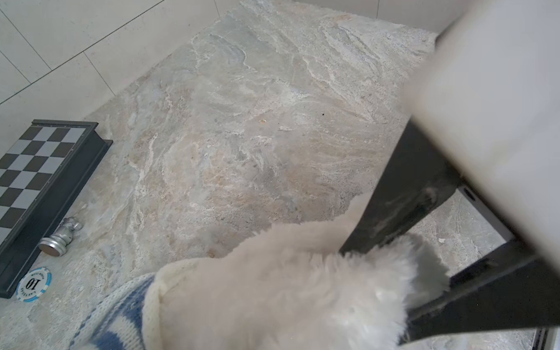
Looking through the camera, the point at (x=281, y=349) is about 7.2 centimeters away.
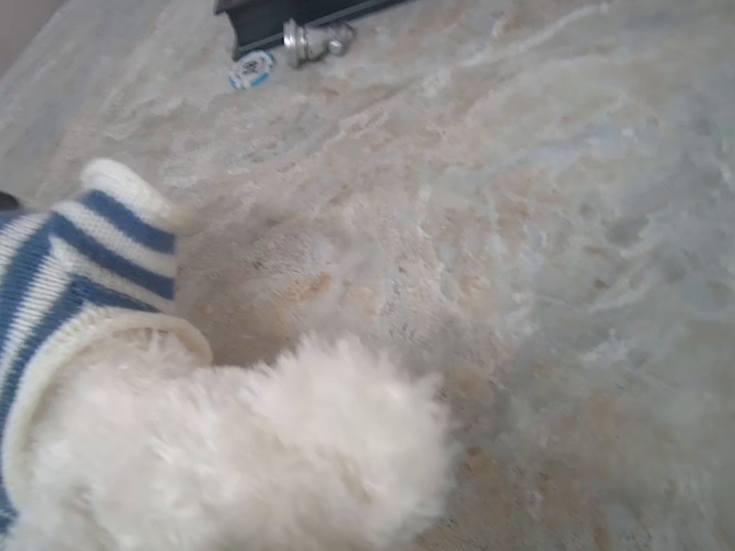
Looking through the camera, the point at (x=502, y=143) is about 28.2 centimeters away.
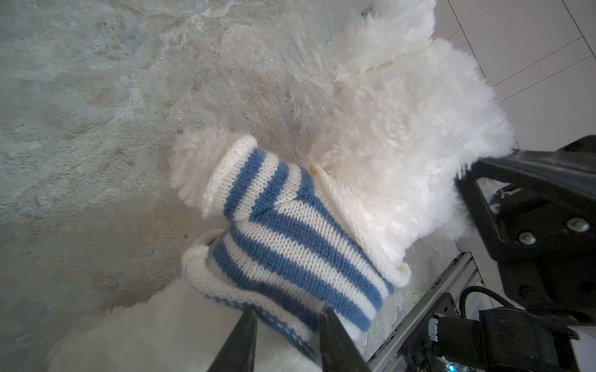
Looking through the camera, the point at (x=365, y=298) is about 10.7 centimeters away.
